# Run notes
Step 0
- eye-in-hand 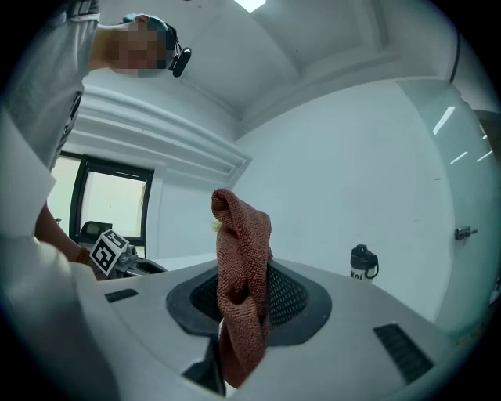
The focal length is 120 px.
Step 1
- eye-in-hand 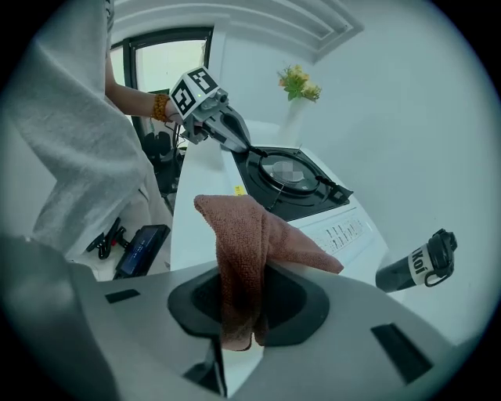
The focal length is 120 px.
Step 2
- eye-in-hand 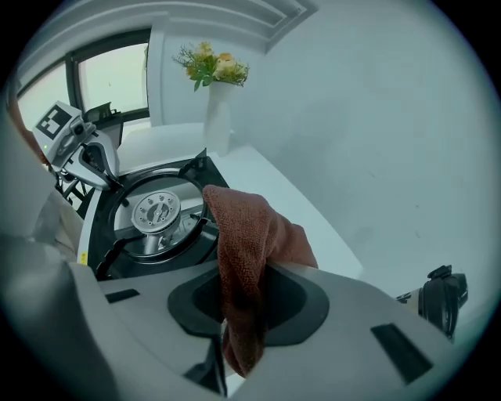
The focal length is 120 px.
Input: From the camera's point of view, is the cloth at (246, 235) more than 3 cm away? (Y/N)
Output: Y
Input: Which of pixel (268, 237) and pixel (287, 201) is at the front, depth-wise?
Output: pixel (268, 237)
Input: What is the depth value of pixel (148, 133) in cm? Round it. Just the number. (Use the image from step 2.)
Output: 46
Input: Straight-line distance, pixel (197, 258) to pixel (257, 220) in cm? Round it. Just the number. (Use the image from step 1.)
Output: 15
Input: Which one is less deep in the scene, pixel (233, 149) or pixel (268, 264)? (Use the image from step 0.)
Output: pixel (268, 264)
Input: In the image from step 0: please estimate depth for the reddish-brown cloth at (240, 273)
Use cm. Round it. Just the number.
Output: 8
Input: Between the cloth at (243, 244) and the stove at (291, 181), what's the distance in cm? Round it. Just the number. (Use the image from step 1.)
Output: 18
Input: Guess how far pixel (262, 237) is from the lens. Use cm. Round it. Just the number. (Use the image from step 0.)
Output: 9
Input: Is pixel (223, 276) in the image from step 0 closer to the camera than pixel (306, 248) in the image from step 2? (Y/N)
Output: Y
